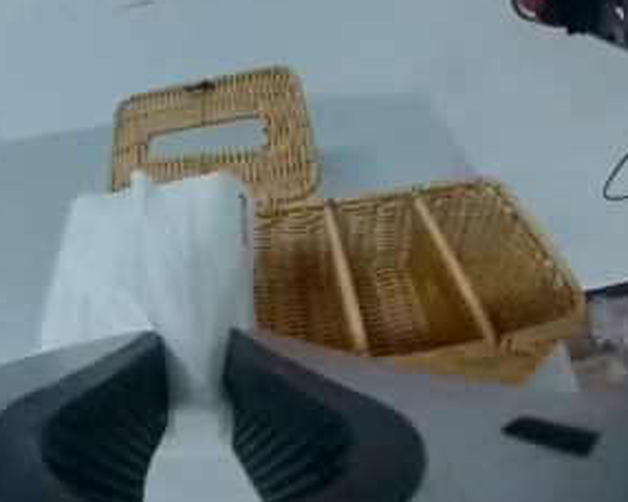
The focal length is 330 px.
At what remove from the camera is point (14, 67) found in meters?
0.446

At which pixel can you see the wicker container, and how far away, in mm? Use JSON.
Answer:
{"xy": [415, 274], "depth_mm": 275}

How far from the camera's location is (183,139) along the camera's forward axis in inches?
10.04

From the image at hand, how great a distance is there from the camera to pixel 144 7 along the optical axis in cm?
42.0

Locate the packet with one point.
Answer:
(166, 258)

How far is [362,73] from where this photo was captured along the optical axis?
563mm

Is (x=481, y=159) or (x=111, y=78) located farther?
(x=481, y=159)

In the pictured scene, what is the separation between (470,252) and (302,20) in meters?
0.443

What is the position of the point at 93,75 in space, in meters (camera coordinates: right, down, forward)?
(-0.429, -0.347, 0.501)

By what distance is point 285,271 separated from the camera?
28.0 centimetres

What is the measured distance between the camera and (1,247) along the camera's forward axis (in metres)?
0.338

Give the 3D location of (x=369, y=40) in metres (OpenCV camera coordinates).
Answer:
(0.117, -0.347, 0.519)

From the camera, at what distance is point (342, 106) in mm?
543

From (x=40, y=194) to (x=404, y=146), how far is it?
1.890 feet

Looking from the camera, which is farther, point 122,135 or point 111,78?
point 111,78

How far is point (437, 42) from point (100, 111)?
690mm

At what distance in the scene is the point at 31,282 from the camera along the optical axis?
30.3 cm

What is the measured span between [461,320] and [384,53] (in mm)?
499

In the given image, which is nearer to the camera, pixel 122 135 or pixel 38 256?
pixel 122 135
